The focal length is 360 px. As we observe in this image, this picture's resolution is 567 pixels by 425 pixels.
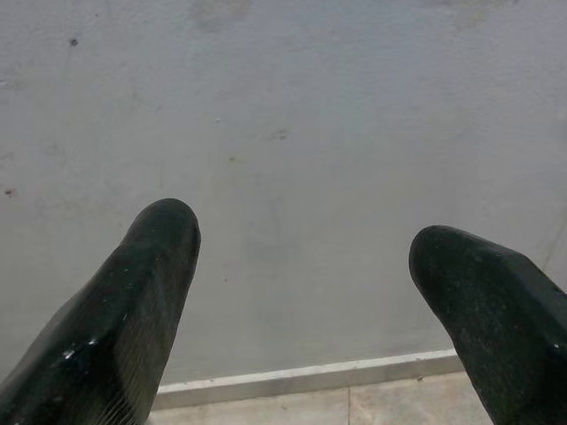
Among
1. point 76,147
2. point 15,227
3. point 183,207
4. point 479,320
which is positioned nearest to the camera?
point 479,320

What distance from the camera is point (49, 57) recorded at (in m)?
0.414

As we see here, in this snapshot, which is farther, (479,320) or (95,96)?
(95,96)

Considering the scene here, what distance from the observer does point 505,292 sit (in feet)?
0.223

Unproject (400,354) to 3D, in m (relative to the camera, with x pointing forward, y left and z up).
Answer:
(0.837, -0.268, -0.337)

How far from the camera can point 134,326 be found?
0.201ft

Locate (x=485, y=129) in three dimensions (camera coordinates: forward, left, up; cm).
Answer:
(51.8, -28.9, 11.7)

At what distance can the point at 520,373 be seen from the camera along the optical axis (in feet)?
0.207

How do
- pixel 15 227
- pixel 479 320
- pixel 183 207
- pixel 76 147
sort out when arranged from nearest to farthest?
pixel 479 320 < pixel 183 207 < pixel 76 147 < pixel 15 227

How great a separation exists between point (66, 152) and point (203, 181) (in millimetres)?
184

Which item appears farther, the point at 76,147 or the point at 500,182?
the point at 500,182

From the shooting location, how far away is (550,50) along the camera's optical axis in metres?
0.461

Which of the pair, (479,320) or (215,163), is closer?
(479,320)

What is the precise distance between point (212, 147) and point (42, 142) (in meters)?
0.221

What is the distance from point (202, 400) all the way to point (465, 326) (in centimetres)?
92.4

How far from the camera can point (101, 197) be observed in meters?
0.527

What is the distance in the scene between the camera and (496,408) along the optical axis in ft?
0.230

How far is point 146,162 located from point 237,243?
193 mm

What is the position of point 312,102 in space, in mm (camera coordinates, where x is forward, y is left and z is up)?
(472, -34, 142)

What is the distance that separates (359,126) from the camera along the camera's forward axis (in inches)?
19.58

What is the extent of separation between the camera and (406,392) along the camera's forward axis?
0.853m

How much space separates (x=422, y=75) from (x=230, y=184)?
0.300 metres

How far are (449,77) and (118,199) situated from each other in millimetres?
493
